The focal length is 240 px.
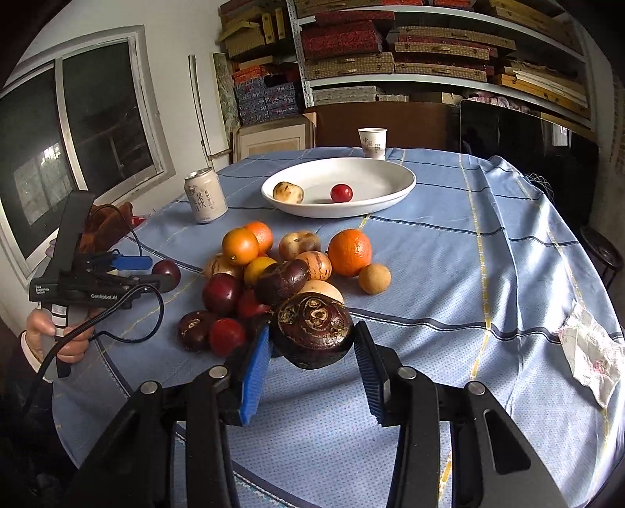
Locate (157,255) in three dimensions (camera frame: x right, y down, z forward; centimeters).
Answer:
(-26.2, -1.8, 34.0)

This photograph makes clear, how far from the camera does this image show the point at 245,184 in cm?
54.1

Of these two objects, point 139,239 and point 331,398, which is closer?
point 331,398

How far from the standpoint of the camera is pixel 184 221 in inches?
16.76

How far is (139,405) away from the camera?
0.164 ft

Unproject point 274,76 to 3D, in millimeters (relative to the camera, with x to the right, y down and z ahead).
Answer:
(-298, -1413, 1354)

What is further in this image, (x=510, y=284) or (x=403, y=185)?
(x=403, y=185)

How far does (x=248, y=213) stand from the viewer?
400mm

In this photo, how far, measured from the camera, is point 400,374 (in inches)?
2.83

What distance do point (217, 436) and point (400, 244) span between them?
26.5cm

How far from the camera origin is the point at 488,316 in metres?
0.163

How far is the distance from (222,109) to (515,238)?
1877mm

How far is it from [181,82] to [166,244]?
148.2cm

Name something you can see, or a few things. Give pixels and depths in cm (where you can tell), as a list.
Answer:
- dish (395, 192)
- table (449, 274): 21.7 cm
- dark water chestnut (313, 330)

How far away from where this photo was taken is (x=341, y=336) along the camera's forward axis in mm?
108

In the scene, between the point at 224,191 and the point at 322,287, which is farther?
the point at 224,191

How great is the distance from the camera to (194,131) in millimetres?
1297

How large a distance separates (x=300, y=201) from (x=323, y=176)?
5.86 inches
